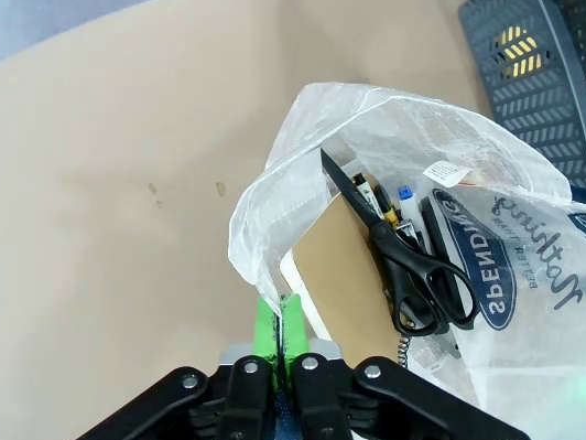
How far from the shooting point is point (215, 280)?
0.340m

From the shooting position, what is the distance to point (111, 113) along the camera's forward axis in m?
0.318

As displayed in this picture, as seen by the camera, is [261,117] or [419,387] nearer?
[419,387]

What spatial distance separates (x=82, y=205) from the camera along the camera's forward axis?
0.316 meters

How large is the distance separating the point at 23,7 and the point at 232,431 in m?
1.591

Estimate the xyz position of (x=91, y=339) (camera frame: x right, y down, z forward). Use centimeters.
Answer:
(-18.2, 10.8, 31.9)

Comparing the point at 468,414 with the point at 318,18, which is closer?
the point at 468,414

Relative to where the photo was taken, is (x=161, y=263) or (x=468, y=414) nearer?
(x=468, y=414)

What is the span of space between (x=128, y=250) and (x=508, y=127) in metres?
0.384

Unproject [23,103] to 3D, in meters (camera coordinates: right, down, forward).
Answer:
(-0.250, -0.107, 0.299)

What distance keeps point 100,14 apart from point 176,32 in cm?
109.0

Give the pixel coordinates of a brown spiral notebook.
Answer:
(338, 276)

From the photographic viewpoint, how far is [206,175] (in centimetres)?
33.6

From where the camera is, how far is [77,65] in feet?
1.013

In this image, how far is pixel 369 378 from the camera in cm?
10.0

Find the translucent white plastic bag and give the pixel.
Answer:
(498, 276)

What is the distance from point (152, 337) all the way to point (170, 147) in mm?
168

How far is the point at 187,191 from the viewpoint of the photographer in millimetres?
333

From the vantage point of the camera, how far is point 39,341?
308 millimetres
